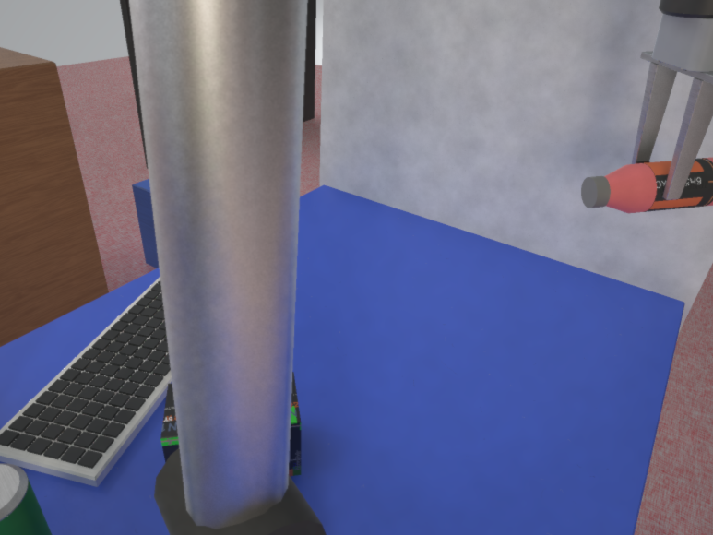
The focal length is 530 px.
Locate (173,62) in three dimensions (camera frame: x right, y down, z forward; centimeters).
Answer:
(-6.6, -7.4, 19.1)

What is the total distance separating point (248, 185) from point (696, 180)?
46.0 cm

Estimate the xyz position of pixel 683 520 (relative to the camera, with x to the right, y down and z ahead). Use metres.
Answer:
(0.761, 0.591, 1.233)

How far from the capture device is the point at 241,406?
27.6cm

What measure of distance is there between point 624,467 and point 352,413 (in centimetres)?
29.9

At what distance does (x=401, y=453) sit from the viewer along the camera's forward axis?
1.859ft

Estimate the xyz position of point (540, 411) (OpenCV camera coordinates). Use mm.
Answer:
(218, 172, 629)

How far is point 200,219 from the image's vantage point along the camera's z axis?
220mm

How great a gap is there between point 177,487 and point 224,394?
132mm

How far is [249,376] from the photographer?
26.8 centimetres

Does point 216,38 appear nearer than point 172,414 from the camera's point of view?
Yes

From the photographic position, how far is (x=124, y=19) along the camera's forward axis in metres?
2.445

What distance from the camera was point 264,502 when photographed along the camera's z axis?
0.324 meters

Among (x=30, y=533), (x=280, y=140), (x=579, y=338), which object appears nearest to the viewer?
(x=280, y=140)

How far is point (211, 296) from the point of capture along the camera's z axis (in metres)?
0.240

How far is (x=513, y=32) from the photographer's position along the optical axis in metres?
0.826

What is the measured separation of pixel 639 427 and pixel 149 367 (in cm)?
58.1

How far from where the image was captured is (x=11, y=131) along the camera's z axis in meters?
1.293

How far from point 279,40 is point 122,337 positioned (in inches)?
22.67

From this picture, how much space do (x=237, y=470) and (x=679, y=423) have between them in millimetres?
1575

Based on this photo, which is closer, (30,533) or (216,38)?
(216,38)

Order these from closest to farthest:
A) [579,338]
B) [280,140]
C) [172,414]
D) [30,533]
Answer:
1. [280,140]
2. [30,533]
3. [172,414]
4. [579,338]

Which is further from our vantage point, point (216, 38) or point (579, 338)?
point (579, 338)
